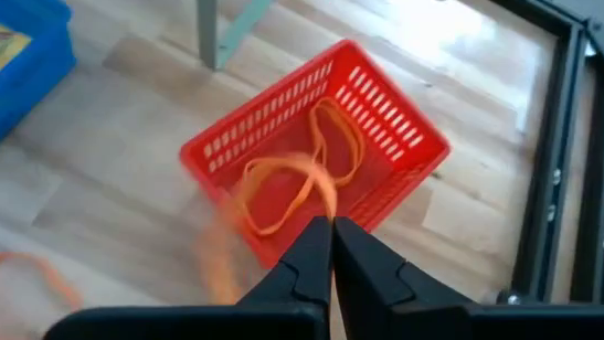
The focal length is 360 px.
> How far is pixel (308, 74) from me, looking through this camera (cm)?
25.6 centimetres
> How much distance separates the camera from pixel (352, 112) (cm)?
30.1 centimetres
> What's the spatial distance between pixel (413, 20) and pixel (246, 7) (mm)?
168 millimetres
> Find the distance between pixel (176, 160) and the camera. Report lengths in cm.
26.9 centimetres
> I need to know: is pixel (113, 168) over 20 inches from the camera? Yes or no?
no
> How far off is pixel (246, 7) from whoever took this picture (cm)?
32.3 centimetres
